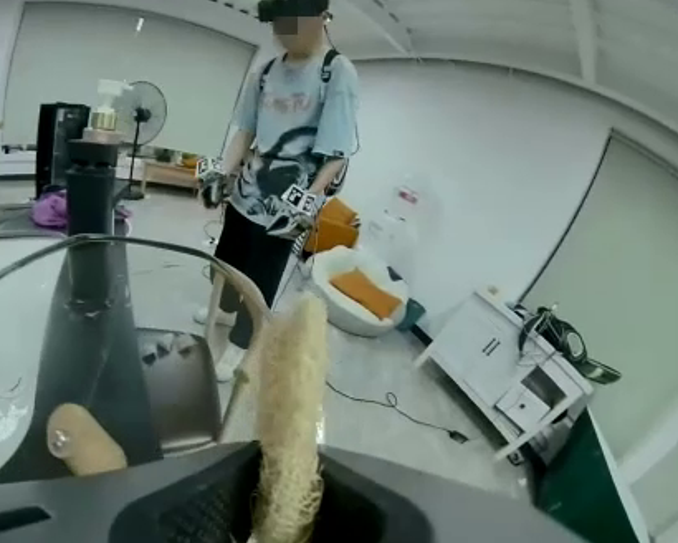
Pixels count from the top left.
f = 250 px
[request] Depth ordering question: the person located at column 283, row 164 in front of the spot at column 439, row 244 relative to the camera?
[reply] yes
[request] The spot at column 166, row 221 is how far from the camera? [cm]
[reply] I'd estimate 243 cm.
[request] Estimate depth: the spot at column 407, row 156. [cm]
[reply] About 280 cm from the camera.
